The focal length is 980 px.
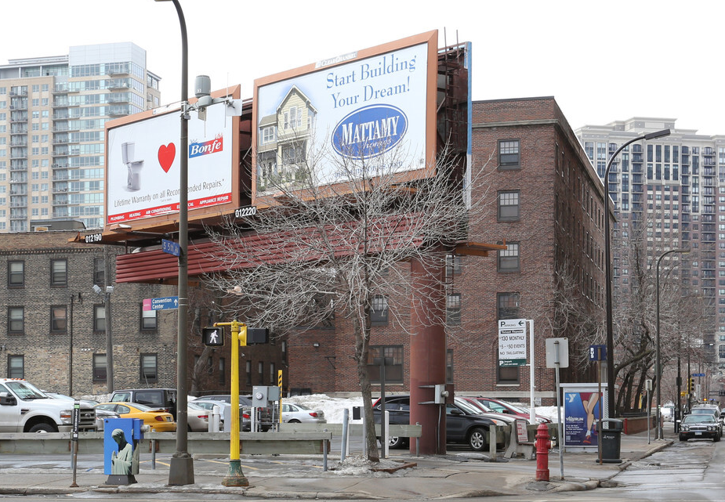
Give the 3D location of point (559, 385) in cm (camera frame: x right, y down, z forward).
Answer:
(460, 315, 2274)

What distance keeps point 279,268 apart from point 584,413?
11.2 meters

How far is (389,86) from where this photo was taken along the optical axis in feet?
85.6

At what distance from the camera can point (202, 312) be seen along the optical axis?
56546mm

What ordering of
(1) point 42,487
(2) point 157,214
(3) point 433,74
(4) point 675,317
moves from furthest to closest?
(4) point 675,317 > (2) point 157,214 > (3) point 433,74 > (1) point 42,487

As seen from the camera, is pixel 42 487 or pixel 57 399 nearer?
pixel 42 487

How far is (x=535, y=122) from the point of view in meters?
56.1

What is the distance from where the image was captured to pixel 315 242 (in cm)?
2314

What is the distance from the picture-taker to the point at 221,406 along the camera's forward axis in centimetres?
3675

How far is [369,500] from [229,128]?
16.6 metres

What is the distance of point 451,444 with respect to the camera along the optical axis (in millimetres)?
28637

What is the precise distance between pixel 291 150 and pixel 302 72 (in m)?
2.28

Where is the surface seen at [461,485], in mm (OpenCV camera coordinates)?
(1889, 4494, 18528)

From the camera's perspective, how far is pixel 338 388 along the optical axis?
60257 millimetres

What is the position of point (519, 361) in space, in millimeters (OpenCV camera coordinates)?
(4747, 3346, 29469)

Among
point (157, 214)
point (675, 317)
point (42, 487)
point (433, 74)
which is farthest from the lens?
point (675, 317)

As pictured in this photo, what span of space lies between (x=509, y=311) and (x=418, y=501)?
39.3 m

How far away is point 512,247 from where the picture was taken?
56.2 meters

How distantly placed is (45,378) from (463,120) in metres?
36.9

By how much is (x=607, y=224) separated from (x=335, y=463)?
40.0 feet

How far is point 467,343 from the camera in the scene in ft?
183

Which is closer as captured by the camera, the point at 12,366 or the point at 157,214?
the point at 157,214

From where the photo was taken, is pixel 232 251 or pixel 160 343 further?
pixel 160 343
